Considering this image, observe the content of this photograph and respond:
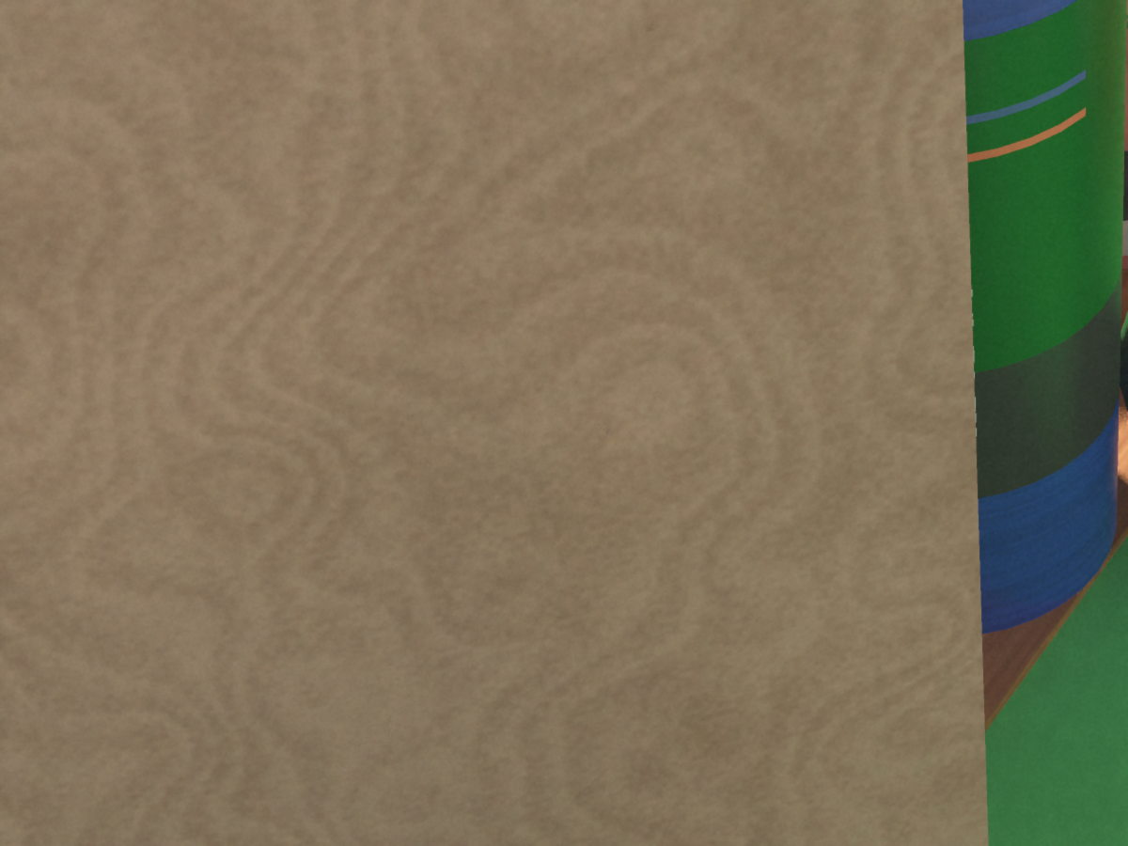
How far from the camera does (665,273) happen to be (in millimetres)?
305

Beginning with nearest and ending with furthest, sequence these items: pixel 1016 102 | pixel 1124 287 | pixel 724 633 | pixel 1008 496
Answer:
1. pixel 724 633
2. pixel 1016 102
3. pixel 1008 496
4. pixel 1124 287

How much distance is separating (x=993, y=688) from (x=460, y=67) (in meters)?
0.286

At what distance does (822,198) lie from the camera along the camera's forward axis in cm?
30.4

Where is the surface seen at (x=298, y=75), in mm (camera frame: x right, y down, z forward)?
(-29, -38, 275)

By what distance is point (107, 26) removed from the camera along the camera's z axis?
0.266 m

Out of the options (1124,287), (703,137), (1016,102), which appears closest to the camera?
(703,137)

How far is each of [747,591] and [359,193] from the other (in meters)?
0.088

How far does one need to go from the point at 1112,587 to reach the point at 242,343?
0.303 meters

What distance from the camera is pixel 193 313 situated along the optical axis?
29.2 cm

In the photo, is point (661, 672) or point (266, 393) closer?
point (266, 393)

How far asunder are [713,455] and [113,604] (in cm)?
7.8

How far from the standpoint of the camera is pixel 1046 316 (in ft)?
1.609

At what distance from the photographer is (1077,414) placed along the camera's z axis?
0.513m

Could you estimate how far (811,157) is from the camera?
29.9 cm

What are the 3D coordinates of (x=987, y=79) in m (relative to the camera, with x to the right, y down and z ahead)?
(0.075, -0.061, 0.450)

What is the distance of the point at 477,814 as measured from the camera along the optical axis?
0.357m

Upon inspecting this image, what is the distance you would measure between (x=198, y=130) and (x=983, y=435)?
0.858 feet

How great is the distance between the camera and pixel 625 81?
0.939 feet

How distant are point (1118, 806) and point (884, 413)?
0.679ft

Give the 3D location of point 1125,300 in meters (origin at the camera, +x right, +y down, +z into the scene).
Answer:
(0.136, -0.030, 0.618)

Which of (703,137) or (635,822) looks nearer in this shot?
(703,137)

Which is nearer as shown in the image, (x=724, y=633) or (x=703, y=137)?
(x=703, y=137)
